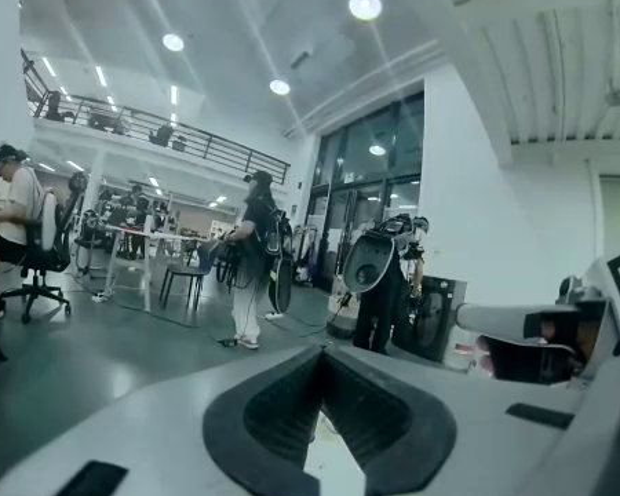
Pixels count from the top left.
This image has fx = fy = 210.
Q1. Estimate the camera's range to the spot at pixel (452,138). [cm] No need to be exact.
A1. about 252 cm

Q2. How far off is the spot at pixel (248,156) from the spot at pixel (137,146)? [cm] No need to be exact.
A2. about 300 cm

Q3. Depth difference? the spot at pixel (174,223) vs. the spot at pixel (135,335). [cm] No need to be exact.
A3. about 400 cm

